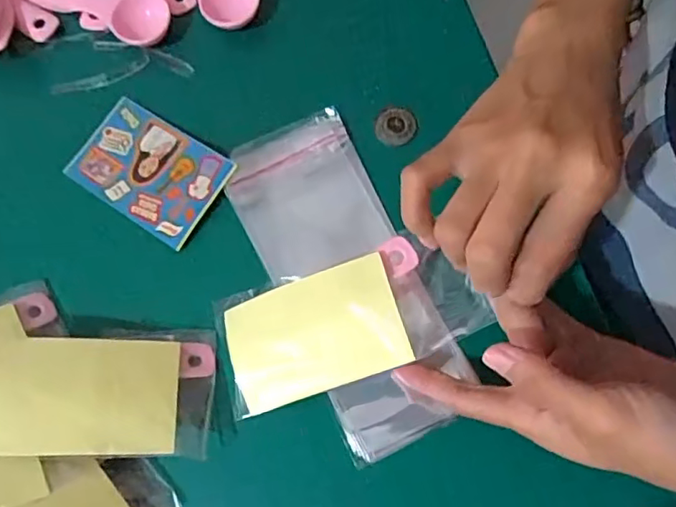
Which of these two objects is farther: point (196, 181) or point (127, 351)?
point (196, 181)

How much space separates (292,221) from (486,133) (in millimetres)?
133

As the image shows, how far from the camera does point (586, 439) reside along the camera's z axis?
0.22 m

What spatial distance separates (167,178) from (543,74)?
0.21 m

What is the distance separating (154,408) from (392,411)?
12.5cm

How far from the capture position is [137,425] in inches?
10.98

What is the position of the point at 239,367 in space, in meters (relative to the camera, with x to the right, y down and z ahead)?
(-0.053, 0.062, 0.300)

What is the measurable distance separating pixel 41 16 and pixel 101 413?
26.2 cm

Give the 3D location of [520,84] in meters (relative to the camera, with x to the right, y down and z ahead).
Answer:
(0.077, -0.069, 0.246)

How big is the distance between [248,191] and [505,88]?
0.507 feet

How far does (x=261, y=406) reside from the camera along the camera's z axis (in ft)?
0.96

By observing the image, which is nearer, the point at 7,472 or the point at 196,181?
the point at 7,472

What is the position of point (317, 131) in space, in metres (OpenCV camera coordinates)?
(-0.011, -0.070, 0.345)

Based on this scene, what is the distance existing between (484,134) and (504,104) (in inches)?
0.74

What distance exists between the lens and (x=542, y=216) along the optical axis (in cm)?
22.2

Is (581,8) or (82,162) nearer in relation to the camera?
(581,8)

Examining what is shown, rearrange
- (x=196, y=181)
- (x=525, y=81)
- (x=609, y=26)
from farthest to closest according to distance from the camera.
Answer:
(x=196, y=181) → (x=609, y=26) → (x=525, y=81)

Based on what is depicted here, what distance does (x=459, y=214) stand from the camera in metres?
0.23

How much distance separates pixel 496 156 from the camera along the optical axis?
0.752 feet

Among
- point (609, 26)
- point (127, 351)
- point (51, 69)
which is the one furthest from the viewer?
point (51, 69)

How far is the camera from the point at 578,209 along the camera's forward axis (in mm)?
217

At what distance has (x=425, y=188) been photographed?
0.24 metres

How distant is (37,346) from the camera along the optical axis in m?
0.29
